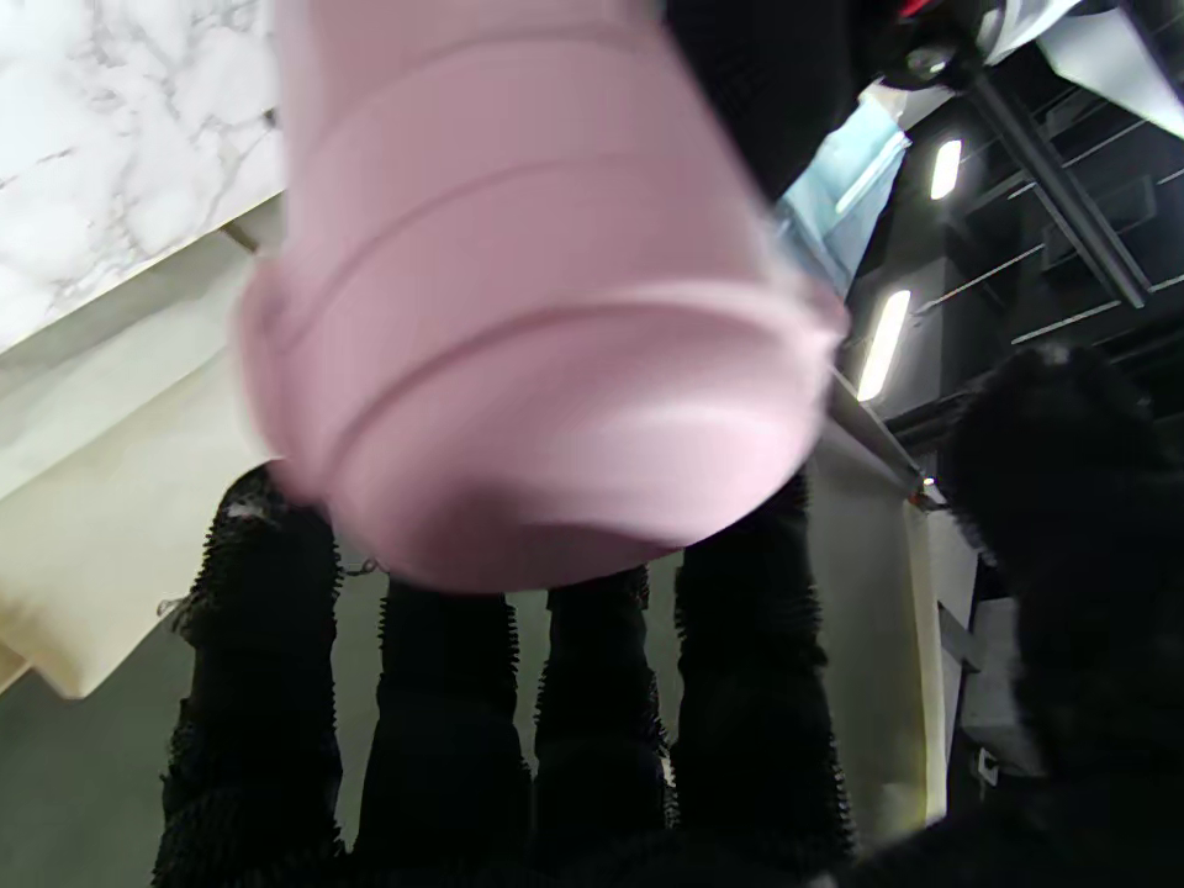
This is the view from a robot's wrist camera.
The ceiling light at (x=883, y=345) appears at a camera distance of 2.93 m.
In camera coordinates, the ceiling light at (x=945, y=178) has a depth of 4.22 m.
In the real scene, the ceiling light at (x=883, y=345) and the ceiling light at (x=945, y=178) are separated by 2.05 m, point to point.
